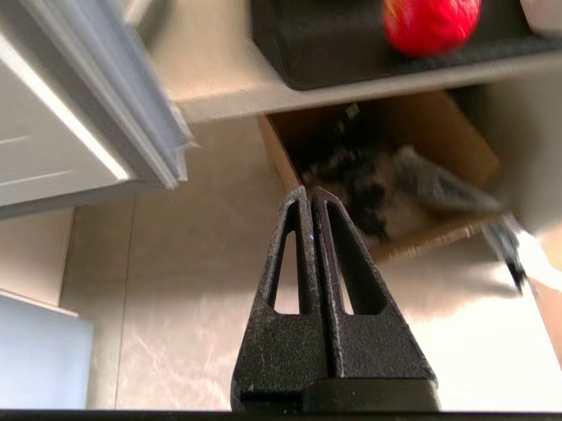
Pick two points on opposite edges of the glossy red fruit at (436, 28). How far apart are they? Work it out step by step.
Actual size ~ 8.1 cm
Edge pixels: (384, 28), (475, 28)
Size in pixels = 475 - 384 = 91 px
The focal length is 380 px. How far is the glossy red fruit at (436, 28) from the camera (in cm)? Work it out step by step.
Distance from the camera = focal length * actual size / size in pixels = 380 * 8.1 / 91 = 33.8 cm
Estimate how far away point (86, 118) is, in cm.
32.0
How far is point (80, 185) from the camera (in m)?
0.40
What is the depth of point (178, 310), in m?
1.28
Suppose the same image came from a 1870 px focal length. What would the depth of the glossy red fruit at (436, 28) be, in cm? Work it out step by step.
Distance from the camera = focal length * actual size / size in pixels = 1870 * 8.1 / 91 = 166.5 cm
